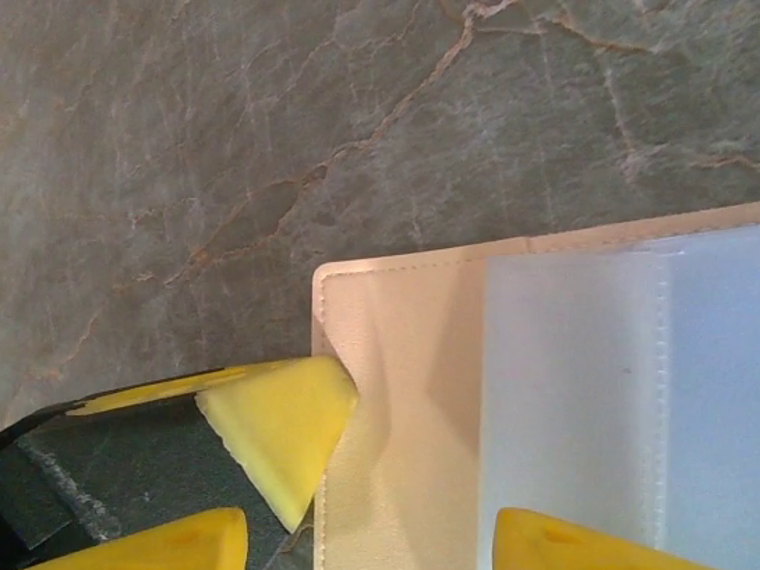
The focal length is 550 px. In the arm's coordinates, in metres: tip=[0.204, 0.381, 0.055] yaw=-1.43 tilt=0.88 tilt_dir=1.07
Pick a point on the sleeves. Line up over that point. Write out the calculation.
Sleeves: pixel (617, 378)
Where the gripper would land: (481, 495)
Error right in the image ~ 0.028 m
Error up in the image ~ 0.026 m
Image right, in the arm's axes = (cos(yaw), sin(yaw)) = (cos(-1.43), sin(-1.43)) = (0.140, -0.990)
Image up, in the arm's axes = (-sin(yaw), cos(yaw)) = (0.990, 0.140)
Move = error right * image right + error up * image up = 0.028 * (0.140, -0.990) + 0.026 * (0.990, 0.140) = (0.030, -0.024) m
Target = tip + move = (0.204, 0.381) + (0.030, -0.024) = (0.234, 0.357) m
Distance to move = sqrt(0.030**2 + (-0.024)**2) = 0.038 m
Lined up already (within 0.02 m)? 0.038 >= 0.02, so no
